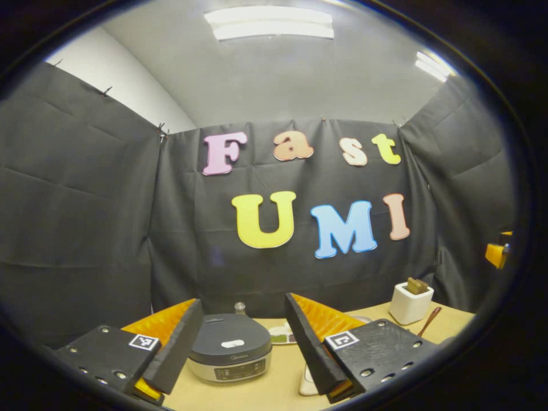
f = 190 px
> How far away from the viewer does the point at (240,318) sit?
It's roughly 47.3 centimeters from the lens.
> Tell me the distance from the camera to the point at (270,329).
Depth: 57.9 centimeters.
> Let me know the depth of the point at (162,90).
Depth: 171.7 centimeters.
